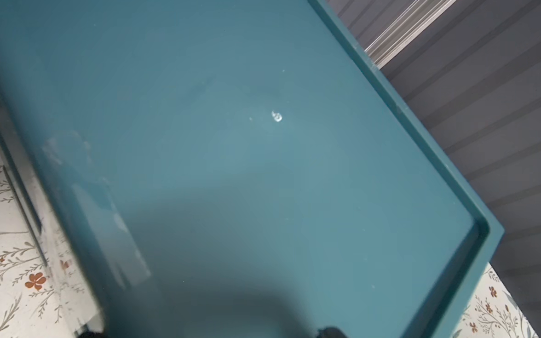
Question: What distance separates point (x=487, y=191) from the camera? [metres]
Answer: 0.635 m

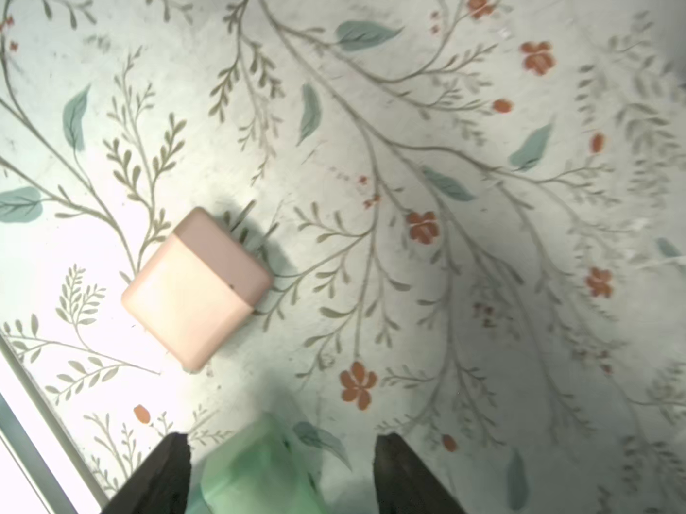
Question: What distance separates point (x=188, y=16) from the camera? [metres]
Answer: 0.143 m

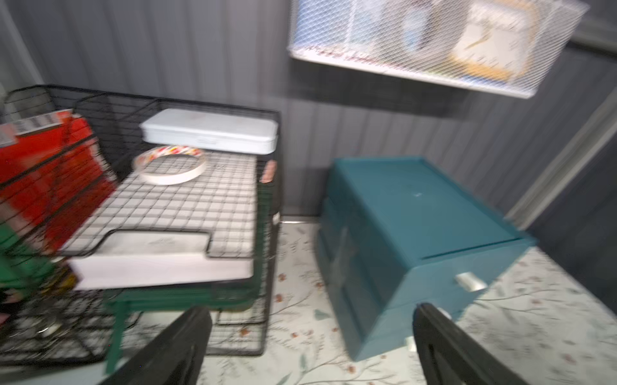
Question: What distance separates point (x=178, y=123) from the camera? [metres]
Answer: 0.353 m

